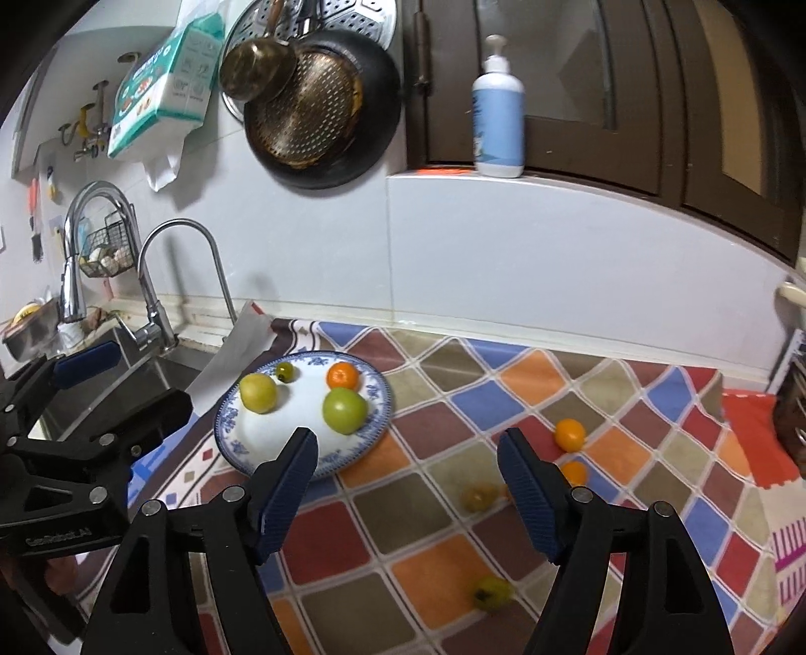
If the orange at <569, 433> slid into the yellow-green tomato at <342, 408>, which way would the yellow-green tomato at <342, 408> get knocked from the camera's view, right or left?
[a] right
[b] left

b

Suppose the orange at <569, 433> and the brighter green fruit at <258, 390> swapped positions. From the camera's view, which side of the orange at <569, 433> would the brighter green fruit at <258, 390> sit on, left or right?
[a] right
[b] left

a

